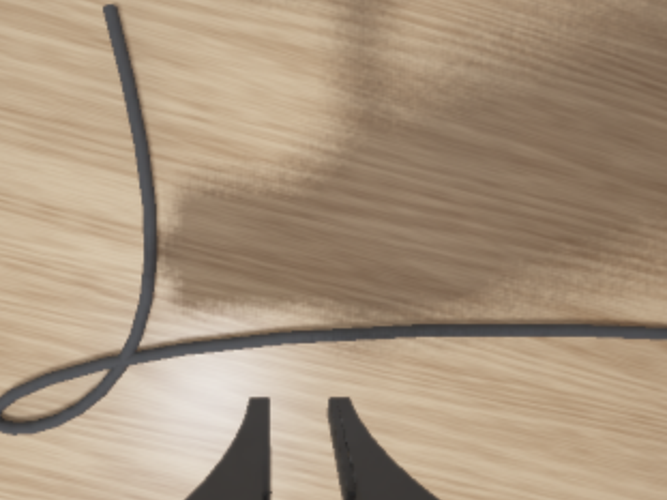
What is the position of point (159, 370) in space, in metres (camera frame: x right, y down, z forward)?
(-0.081, 0.055, 0.157)

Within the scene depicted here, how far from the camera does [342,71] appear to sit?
0.169m

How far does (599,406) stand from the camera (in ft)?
0.671

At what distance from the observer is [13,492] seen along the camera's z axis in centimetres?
14.4

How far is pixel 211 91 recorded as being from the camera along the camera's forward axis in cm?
15.8

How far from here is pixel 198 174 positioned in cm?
15.8

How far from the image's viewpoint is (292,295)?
16.9 cm

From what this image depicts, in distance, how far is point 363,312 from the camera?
0.177m

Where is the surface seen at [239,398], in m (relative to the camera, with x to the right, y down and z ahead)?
(-0.046, 0.069, 0.166)

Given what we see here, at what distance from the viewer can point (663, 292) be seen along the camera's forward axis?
8.16 inches

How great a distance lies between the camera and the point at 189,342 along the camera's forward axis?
0.516 feet

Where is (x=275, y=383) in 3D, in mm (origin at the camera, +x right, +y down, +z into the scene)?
(-30, 62, 170)
